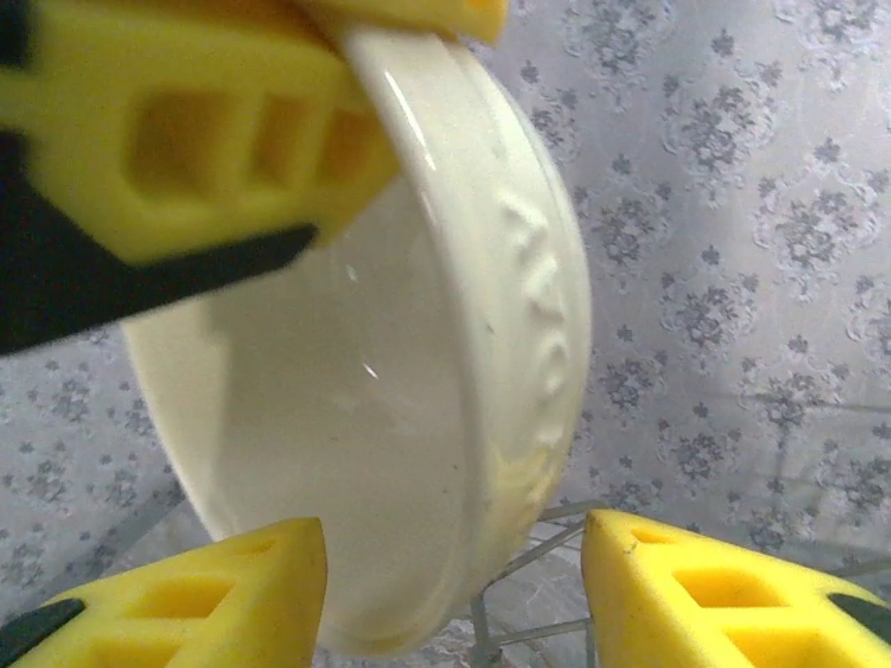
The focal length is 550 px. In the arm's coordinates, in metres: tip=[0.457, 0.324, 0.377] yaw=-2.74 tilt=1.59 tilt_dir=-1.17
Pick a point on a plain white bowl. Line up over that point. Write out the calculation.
Plain white bowl: pixel (280, 390)
Going straight down, the gripper lands at: (453, 540)
Offset right in the picture ~ -0.046 m
Offset up in the picture ~ 0.056 m
Picture right, in the arm's axes = (cos(yaw), sin(yaw)) = (cos(-2.74), sin(-2.74)) = (-0.920, -0.391)
Picture up, in the arm's axes = (-sin(yaw), cos(yaw)) = (0.391, -0.920)
Move = offset right * picture right + offset up * picture up = -0.046 * (-0.920, -0.391) + 0.056 * (0.391, -0.920) = (0.064, -0.034) m
Goal = tip + move = (0.457, 0.324) + (0.064, -0.034) = (0.521, 0.290) m
Distance to move = sqrt(0.064**2 + (-0.034)**2) = 0.072 m
Lined up to begin with (within 0.02 m)? 0.072 >= 0.02, so no
